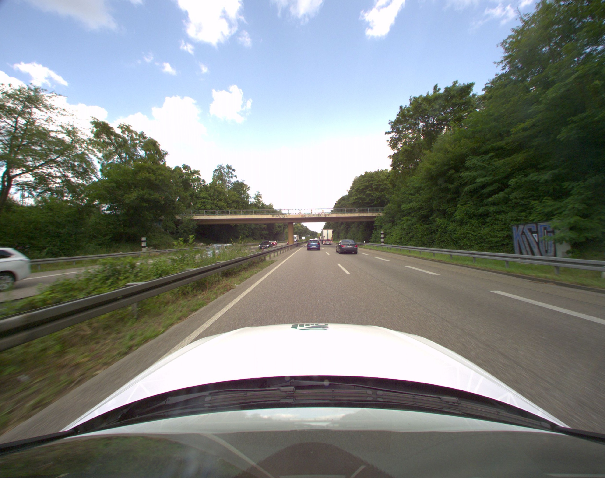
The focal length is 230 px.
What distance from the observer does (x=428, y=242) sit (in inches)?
852

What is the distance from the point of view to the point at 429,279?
27.5ft

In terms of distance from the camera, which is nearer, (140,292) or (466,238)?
(140,292)

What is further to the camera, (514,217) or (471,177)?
(471,177)

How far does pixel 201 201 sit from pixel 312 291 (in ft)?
151

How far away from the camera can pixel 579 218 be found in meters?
9.99

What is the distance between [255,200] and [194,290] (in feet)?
226

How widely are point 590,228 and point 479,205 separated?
6.83 m

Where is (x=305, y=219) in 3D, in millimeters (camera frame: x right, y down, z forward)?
(-251, -3471, 43240)

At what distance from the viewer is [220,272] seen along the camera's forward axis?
826cm

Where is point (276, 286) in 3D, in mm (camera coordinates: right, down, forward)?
(-970, 1540, 7198)

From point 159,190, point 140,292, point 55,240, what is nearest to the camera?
point 140,292

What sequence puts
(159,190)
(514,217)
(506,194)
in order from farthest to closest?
(159,190) → (506,194) → (514,217)

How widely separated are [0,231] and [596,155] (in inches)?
1340

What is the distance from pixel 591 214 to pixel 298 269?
12775 millimetres

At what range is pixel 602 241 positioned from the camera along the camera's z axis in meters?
9.03

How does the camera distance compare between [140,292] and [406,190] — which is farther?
[406,190]

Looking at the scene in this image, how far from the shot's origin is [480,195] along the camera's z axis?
1643cm

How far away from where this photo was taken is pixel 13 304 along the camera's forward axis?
141 inches

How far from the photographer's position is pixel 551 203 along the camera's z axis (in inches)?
401

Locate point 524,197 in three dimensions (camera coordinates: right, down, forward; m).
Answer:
(11.89, -2.15, 12.35)

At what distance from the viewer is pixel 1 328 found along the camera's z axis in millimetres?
2171

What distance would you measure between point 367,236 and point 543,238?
3961 centimetres
